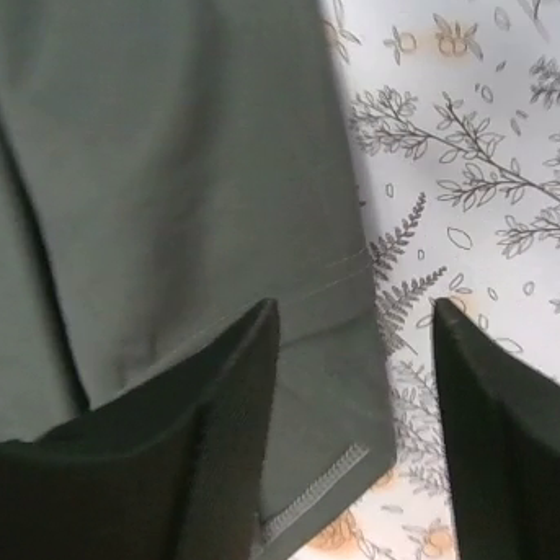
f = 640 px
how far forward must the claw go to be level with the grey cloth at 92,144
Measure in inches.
3.9 inches

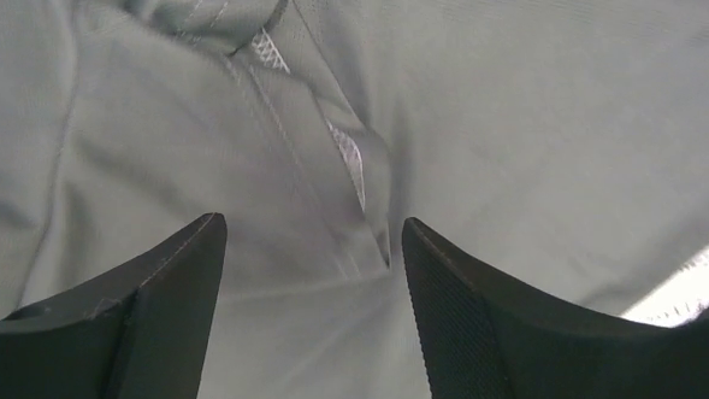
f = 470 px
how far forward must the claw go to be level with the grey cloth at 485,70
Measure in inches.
2.2 inches

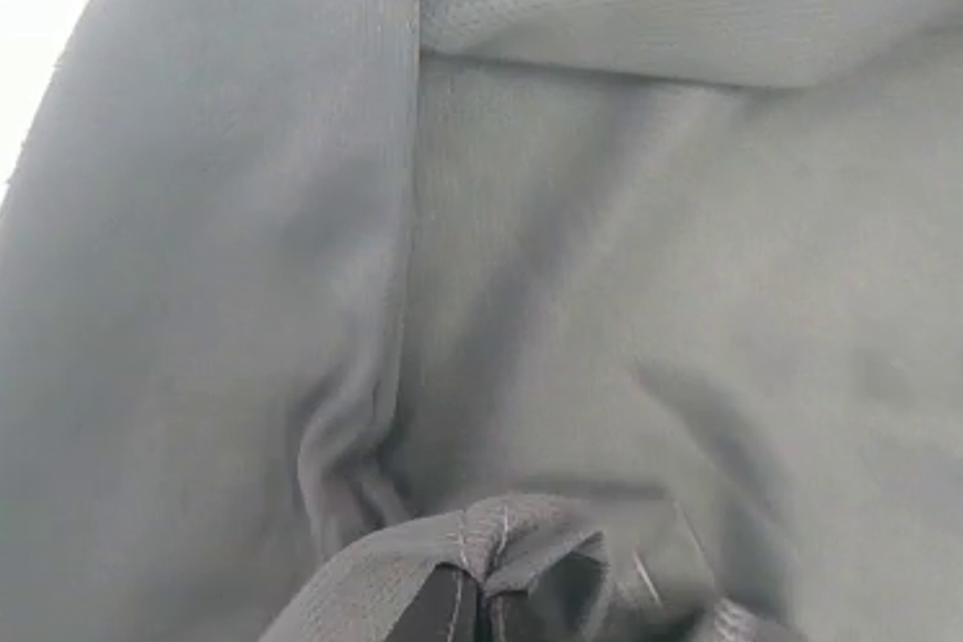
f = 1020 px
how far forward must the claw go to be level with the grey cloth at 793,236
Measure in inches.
2.8 inches

